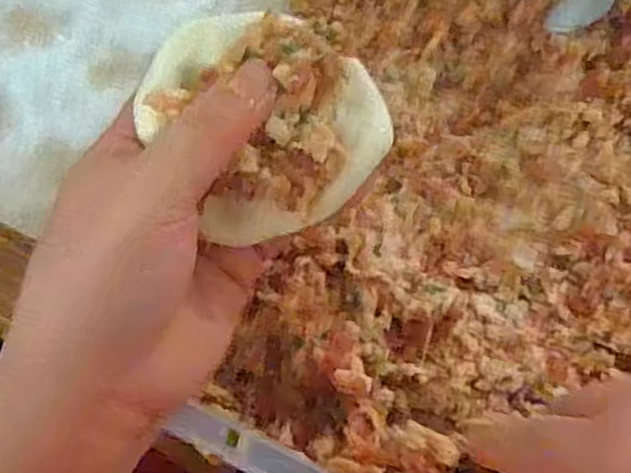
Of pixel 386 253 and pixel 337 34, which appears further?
pixel 386 253

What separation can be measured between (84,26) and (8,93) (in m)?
0.07

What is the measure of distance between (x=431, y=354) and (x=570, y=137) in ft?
0.45

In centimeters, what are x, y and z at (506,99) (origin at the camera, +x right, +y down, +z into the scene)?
(10.0, -7.3, 36.0)

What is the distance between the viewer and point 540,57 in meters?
0.35

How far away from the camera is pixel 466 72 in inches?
14.39

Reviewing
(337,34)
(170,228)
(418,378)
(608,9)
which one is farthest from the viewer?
(608,9)

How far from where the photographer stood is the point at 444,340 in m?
0.29

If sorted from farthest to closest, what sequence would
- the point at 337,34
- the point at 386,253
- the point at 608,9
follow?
1. the point at 608,9
2. the point at 386,253
3. the point at 337,34

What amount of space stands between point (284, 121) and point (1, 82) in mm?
299

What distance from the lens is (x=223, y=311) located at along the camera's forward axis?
0.23 m

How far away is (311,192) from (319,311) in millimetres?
73

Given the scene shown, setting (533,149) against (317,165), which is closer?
(317,165)

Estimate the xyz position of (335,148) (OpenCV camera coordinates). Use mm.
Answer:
(6, -28, 215)

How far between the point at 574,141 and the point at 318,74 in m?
0.18

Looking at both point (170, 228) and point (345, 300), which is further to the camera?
point (345, 300)

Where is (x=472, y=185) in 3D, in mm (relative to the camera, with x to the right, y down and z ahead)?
(75, -26, 333)

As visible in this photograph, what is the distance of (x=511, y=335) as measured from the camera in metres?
0.29

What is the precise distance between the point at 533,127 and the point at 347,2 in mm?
119

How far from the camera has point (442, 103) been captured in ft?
1.20

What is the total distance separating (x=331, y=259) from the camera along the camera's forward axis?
290 mm

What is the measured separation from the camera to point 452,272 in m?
0.31

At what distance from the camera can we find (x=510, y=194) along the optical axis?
339 millimetres
